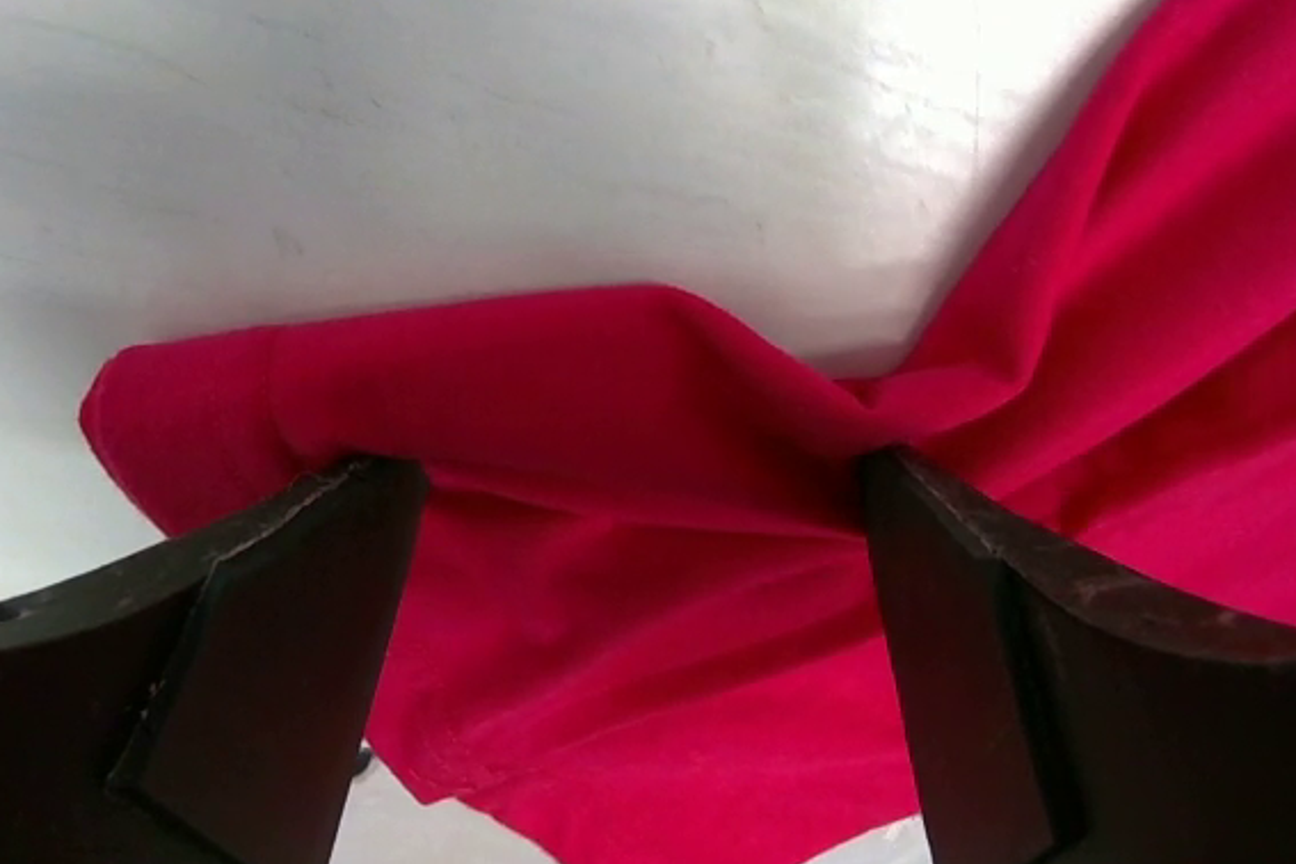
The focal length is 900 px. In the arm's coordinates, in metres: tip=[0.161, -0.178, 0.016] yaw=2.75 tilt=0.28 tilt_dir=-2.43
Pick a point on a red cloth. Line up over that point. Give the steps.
Red cloth: pixel (636, 666)
Going straight down, the gripper lands at: (636, 454)
Offset right in the image ~ -0.003 m
Offset up in the image ~ -0.042 m
Image right, in the arm's axes = (cos(yaw), sin(yaw)) = (cos(2.75), sin(2.75)) = (-0.924, 0.382)
Image up, in the arm's axes = (-sin(yaw), cos(yaw)) = (-0.382, -0.924)
Move = offset right * image right + offset up * image up = -0.003 * (-0.924, 0.382) + (-0.042) * (-0.382, -0.924) = (0.019, 0.038) m
Goal = tip + move = (0.161, -0.178) + (0.019, 0.038) = (0.180, -0.140) m
Length of the move = sqrt(0.019**2 + 0.038**2) = 0.042 m
Lined up already (within 0.02 m)? 0.042 >= 0.02, so no
